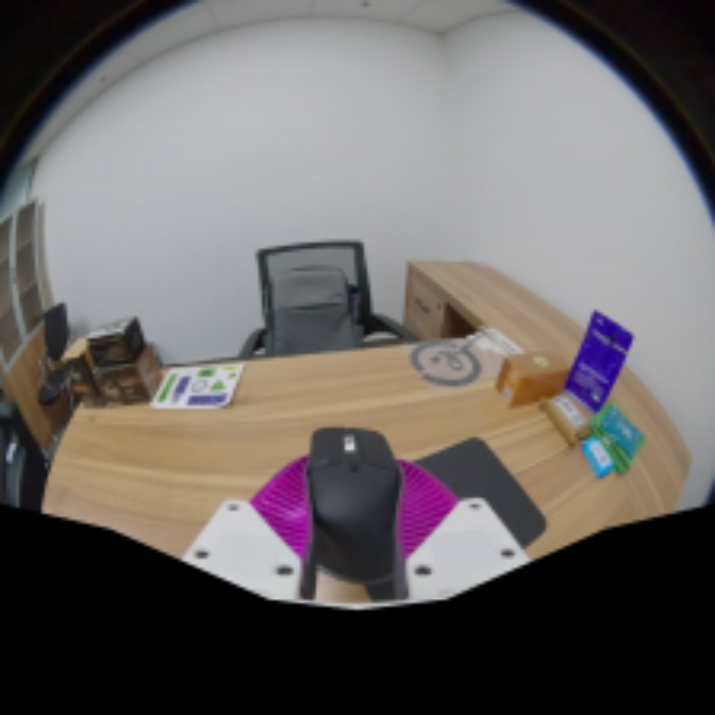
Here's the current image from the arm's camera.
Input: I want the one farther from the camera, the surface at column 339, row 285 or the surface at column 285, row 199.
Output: The surface at column 285, row 199
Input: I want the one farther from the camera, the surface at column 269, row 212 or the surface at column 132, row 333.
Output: The surface at column 269, row 212
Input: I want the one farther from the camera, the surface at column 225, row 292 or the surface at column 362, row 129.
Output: The surface at column 225, row 292
